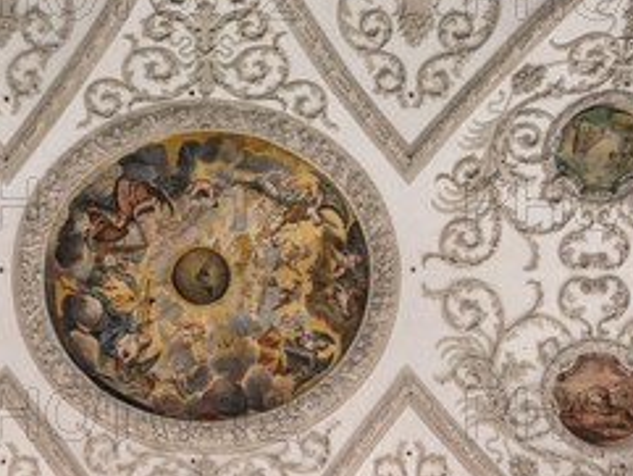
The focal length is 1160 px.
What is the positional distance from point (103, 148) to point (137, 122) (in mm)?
512

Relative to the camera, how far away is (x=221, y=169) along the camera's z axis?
45.5ft

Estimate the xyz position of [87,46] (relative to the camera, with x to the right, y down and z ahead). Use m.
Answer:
(-2.63, -2.21, 13.27)

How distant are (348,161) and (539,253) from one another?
257 cm

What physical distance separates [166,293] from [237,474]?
233 centimetres

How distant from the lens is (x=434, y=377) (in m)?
14.2

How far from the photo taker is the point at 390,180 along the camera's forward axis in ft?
46.2

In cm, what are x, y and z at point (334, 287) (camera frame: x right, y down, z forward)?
(21, 61, 1416)

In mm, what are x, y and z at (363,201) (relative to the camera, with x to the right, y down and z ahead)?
(551, -435, 14060)

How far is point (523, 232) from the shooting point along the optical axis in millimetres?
14284

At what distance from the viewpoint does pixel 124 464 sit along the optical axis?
13.6 metres

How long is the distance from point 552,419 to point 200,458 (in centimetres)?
423

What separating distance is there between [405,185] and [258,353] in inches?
106

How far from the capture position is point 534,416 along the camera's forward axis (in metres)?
14.2

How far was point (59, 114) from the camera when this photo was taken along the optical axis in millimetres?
13472

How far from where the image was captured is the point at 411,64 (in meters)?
13.8

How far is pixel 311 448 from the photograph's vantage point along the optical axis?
13.8 m

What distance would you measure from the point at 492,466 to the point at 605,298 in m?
2.44
